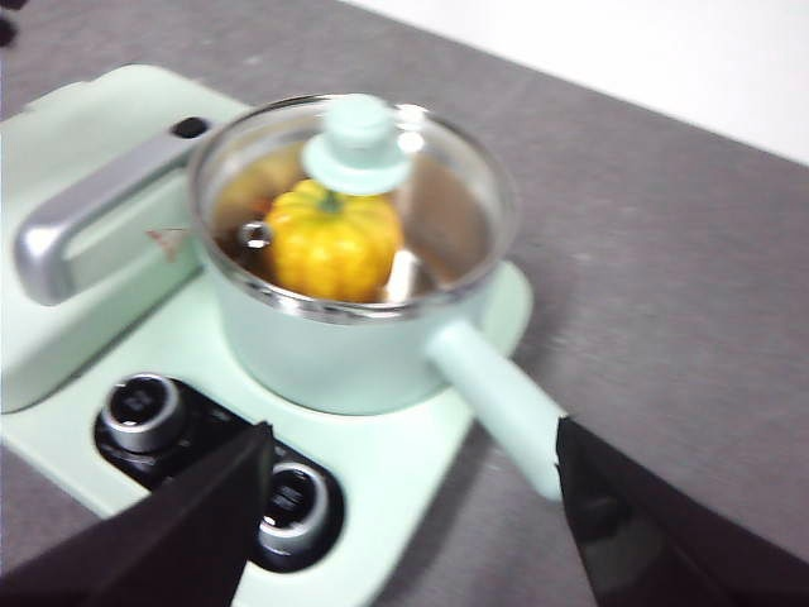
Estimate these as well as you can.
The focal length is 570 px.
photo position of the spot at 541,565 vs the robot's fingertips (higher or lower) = lower
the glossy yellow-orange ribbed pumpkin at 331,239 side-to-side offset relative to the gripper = 4.6 cm to the left
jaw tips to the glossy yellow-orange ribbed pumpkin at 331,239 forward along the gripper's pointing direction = 20.0 cm
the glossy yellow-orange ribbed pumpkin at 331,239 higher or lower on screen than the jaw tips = higher
